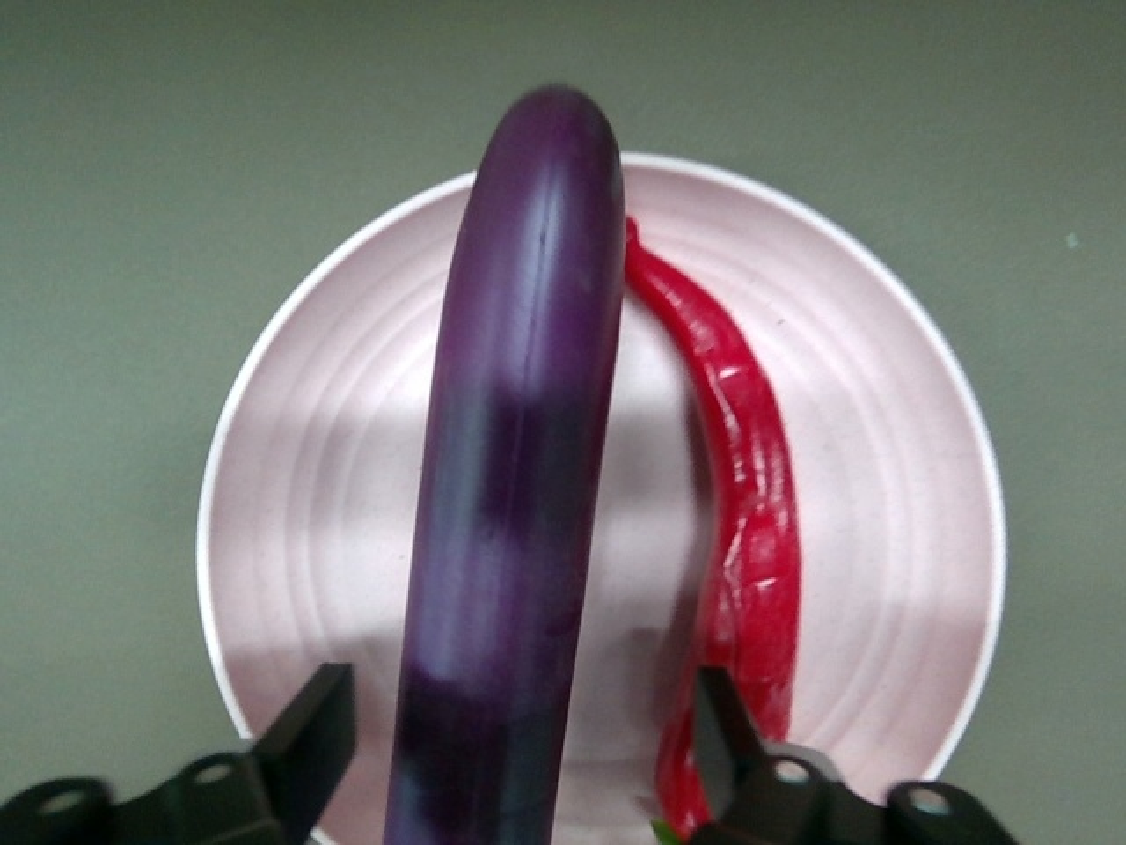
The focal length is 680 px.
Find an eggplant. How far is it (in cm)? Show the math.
Position in the image: (537, 280)
Endpoints: (425, 459), (598, 481)
Size in the image = sqrt((598 - 425)^2 + (481 - 459)^2) = 174 px
Actual size: about 3.6 cm
Distance from the camera = focal length * actual size / size in the image = 680 * 3.6 / 174 = 14.1 cm
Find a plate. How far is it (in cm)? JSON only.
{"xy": [310, 479], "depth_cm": 17.9}
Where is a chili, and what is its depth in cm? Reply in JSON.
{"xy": [745, 634], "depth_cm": 16.2}
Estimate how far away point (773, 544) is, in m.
0.162
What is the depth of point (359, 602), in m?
0.184
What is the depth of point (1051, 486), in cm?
18.7
